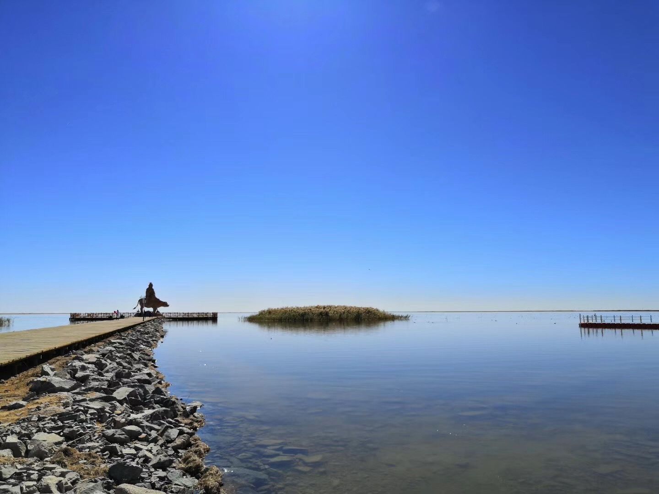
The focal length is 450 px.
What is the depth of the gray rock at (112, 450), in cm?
784.8
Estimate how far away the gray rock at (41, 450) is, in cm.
720.7
